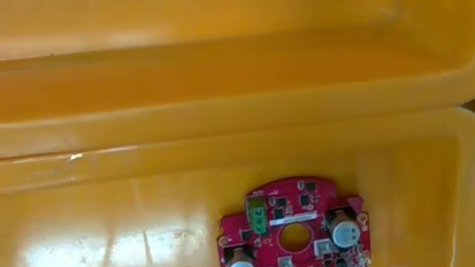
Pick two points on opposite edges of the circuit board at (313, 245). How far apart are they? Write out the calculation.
True size ≈ 9.1 cm
Opposite edges: (218, 257), (369, 238)
Apparent size = √((369 − 218)² + (257 − 238)²) = 152 px
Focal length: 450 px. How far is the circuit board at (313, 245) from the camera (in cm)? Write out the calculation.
Depth = focal length × true size ÷ apparent size = 450 × 9.1 ÷ 152 = 26.9 cm
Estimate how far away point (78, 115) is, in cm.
16.6
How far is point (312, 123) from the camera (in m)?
0.179
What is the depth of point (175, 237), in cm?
26.4
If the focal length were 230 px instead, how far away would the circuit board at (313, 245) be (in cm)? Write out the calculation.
Depth = focal length × true size ÷ apparent size = 230 × 9.1 ÷ 152 = 13.8 cm
